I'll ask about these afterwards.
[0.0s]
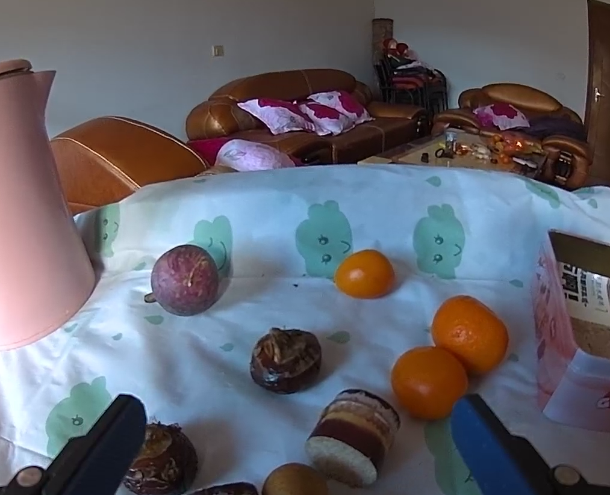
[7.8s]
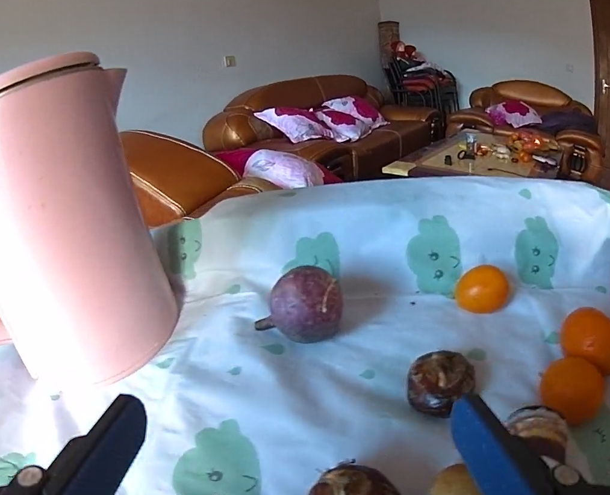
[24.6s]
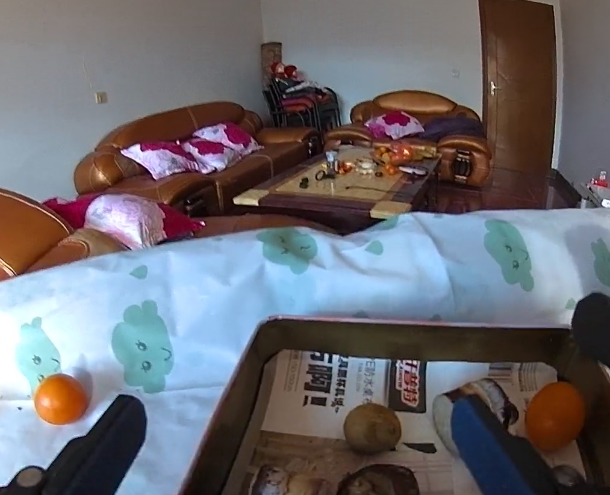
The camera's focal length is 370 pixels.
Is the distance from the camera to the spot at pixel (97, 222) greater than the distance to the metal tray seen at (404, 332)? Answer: yes
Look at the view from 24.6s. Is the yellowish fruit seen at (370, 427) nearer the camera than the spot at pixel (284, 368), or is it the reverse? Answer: the yellowish fruit seen at (370, 427)
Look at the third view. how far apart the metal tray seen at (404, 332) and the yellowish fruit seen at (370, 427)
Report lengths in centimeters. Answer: approx. 6.1cm
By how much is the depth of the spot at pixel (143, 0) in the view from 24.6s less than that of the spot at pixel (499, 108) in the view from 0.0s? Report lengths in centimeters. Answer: 62.4cm
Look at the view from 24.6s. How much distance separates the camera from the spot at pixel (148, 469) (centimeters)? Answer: approx. 16.0cm
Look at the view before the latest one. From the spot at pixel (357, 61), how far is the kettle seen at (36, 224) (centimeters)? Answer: approx. 421.8cm
